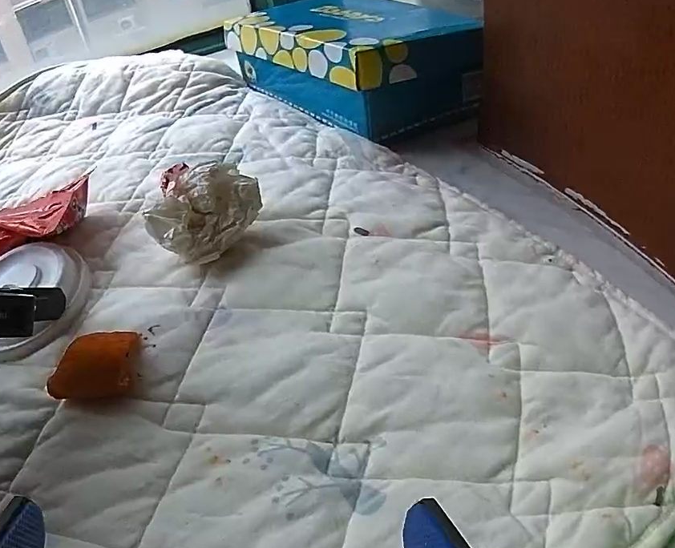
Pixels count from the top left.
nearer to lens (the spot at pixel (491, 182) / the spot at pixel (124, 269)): the spot at pixel (124, 269)
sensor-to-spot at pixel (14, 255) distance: 27.6 centimeters
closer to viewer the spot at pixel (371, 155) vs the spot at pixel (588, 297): the spot at pixel (588, 297)
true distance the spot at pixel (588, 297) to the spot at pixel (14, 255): 35.3 centimeters
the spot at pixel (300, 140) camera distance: 38.3 centimeters
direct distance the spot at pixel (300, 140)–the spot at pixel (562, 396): 27.0 centimeters
